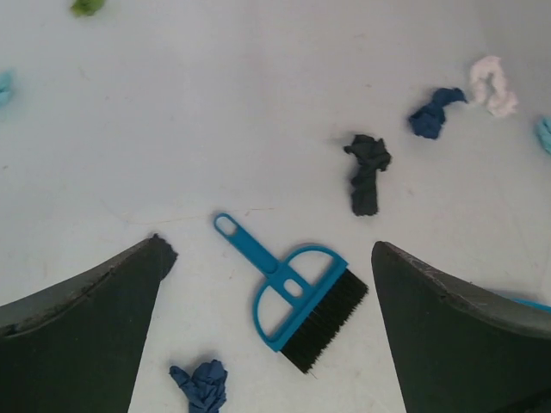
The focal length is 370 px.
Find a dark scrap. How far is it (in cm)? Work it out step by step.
Pixel: (371, 154)
Endpoints: (365, 135), (376, 214)
Apparent size = sqrt((376 - 365)^2 + (214 - 135)^2) = 80 px
Real size: about 8.3 cm
Depth = focal length * real size / apparent size = 370 * 8.3 / 80 = 38.4 cm
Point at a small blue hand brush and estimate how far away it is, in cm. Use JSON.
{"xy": [328, 300], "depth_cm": 34.9}
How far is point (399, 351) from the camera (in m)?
0.12
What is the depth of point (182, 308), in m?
0.33
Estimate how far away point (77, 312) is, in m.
0.09
